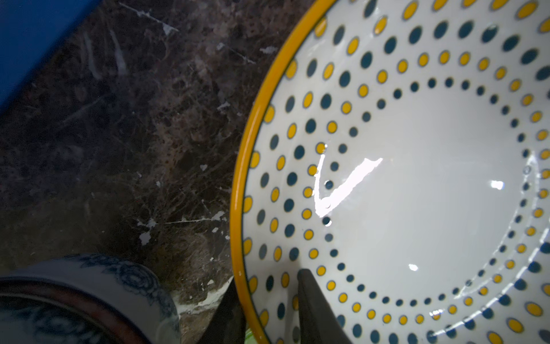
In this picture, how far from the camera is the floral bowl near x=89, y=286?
0.086 m
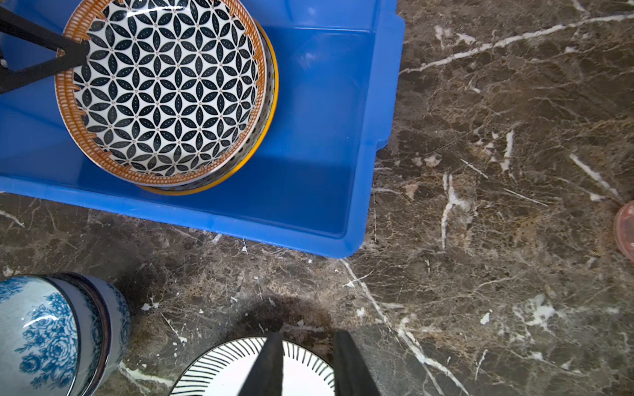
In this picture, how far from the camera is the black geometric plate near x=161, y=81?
0.262 m
